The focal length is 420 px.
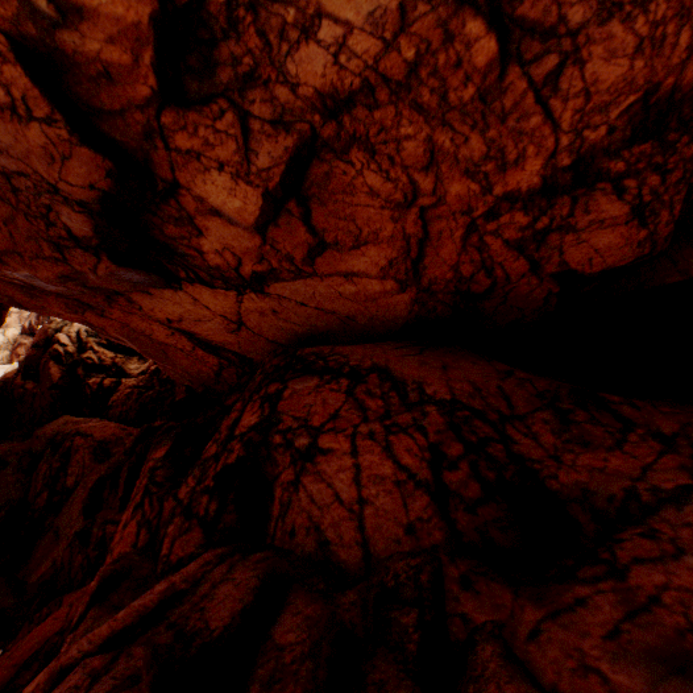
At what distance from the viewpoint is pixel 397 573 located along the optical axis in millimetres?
4690

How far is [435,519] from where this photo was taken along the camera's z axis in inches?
201

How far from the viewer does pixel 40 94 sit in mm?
5891

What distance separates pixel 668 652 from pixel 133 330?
12.7 m

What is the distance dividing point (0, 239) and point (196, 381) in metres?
8.55

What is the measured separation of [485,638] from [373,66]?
6.36 meters

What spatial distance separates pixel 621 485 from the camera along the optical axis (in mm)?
4722

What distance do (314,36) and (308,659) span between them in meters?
6.67

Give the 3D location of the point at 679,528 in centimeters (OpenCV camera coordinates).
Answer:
(322, 175, 417)

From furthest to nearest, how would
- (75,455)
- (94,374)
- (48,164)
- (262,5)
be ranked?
(94,374) → (75,455) → (48,164) → (262,5)

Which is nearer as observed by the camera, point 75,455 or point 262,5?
point 262,5

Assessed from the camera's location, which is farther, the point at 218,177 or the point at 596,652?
the point at 218,177

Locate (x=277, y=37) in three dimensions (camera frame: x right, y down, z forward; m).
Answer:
(-0.88, -3.94, 5.14)

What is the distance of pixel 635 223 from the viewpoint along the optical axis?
598 cm

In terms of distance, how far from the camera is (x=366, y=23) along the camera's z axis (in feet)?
15.9

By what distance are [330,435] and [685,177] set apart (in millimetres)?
5939

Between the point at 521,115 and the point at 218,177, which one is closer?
the point at 521,115

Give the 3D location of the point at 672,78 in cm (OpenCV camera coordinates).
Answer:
(369, -305, 457)

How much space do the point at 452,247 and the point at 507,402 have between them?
2629 millimetres

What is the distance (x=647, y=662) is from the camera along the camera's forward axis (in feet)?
11.3

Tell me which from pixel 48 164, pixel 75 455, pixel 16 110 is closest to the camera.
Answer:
pixel 16 110

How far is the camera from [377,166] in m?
5.95

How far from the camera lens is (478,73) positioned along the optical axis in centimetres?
487
